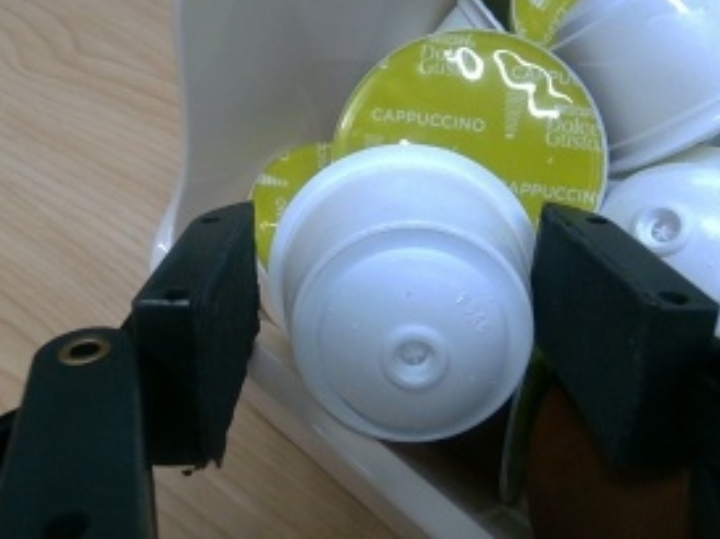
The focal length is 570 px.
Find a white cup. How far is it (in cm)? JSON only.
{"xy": [403, 243], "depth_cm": 8.3}
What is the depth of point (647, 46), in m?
0.106
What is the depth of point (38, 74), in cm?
25.2
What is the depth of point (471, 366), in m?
0.084
